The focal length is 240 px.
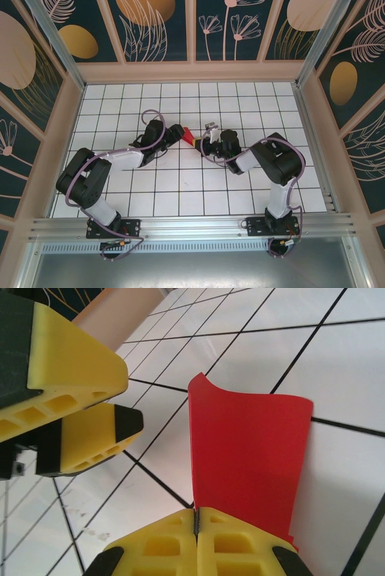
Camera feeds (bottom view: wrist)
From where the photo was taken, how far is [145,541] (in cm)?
6.8

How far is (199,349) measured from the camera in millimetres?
329

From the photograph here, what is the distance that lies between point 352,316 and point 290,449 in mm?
137

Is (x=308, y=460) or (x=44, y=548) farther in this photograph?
(x=44, y=548)

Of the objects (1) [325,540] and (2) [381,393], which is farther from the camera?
(2) [381,393]

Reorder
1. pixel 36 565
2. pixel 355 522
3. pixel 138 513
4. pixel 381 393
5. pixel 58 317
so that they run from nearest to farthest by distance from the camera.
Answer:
pixel 58 317
pixel 355 522
pixel 381 393
pixel 138 513
pixel 36 565

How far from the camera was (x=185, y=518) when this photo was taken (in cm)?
8.0

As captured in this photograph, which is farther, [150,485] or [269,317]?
[269,317]

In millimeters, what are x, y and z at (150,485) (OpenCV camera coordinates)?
(-39, 48, 221)

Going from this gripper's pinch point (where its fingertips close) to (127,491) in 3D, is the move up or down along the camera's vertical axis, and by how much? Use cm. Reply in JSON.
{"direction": "down", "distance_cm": 2.3}

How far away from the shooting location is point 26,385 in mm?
77

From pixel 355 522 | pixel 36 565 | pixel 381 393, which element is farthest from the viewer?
pixel 36 565

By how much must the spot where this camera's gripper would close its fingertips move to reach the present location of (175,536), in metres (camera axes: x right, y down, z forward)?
(-0.007, -0.004, -0.023)

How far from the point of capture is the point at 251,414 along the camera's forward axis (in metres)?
0.19

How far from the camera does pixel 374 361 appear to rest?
163 millimetres

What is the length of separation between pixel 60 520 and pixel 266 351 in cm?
29.9

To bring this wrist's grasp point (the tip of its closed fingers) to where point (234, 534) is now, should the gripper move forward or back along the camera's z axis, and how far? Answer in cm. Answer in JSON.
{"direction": "back", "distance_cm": 2.3}

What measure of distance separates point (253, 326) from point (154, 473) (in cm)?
20.8

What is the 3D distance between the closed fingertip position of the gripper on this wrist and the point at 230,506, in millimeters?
66

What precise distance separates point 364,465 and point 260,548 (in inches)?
4.05

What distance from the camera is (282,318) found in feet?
0.84

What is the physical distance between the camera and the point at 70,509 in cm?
27.9

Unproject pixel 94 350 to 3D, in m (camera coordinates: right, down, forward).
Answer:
(-0.040, -0.034, 0.096)

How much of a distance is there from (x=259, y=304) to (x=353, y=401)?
213 millimetres

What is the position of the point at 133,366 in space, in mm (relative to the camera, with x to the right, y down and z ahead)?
(-112, -130, 452)

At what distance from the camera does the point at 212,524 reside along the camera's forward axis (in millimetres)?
75
